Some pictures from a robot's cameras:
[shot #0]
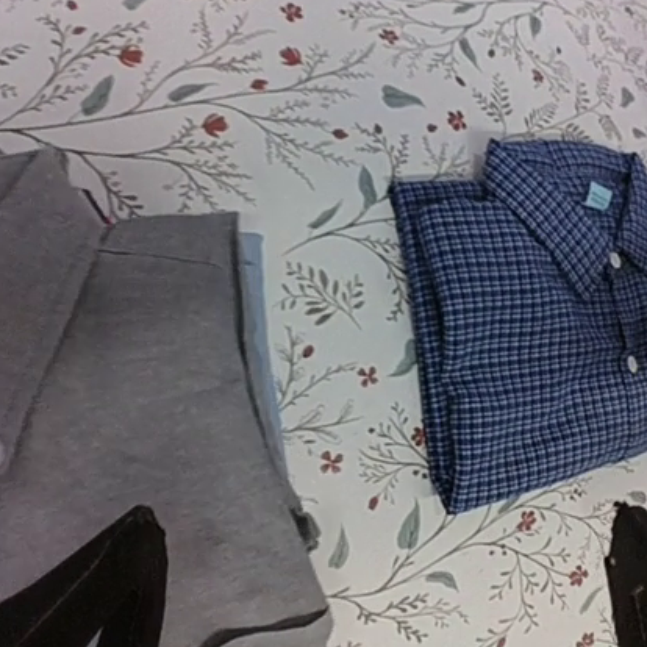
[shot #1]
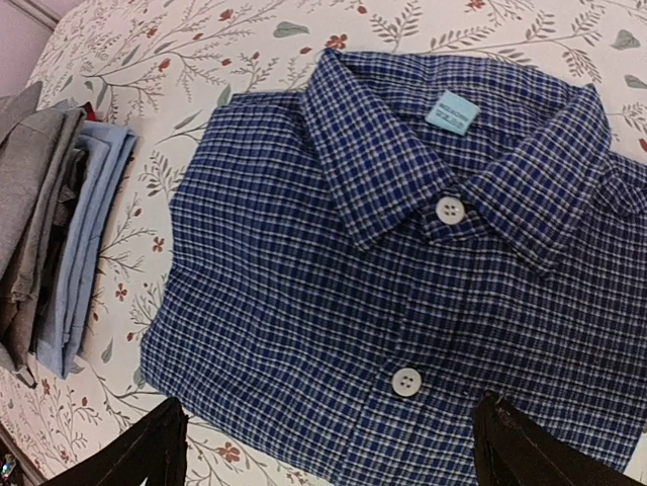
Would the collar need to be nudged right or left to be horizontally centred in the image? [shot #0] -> left
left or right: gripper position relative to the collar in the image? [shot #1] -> left
